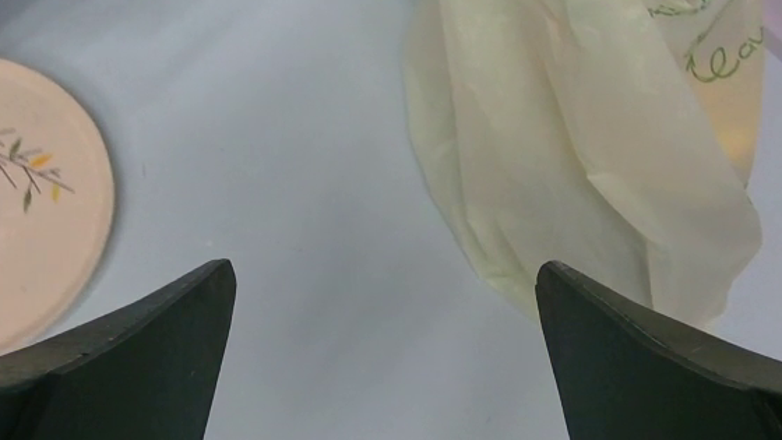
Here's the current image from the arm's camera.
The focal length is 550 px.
From the viewpoint of this photo, the plate at (x=13, y=220) is 35.4 cm away.
Relative to the end effector, the plate at (x=13, y=220) falls on the left.
